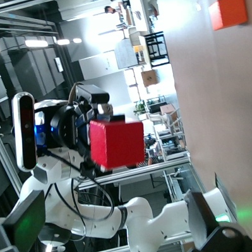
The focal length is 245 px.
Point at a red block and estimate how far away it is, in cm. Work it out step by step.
Pixel: (115, 143)
Opposite edges: (117, 121), (117, 167)
Apparent size = 167 - 121 = 46 px
True size ~ 4.8 cm
Depth = focal length * true size / apparent size = 245 * 4.8 / 46 = 25.6 cm
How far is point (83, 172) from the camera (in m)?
0.371
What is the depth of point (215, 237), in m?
0.103
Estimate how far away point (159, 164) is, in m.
1.696
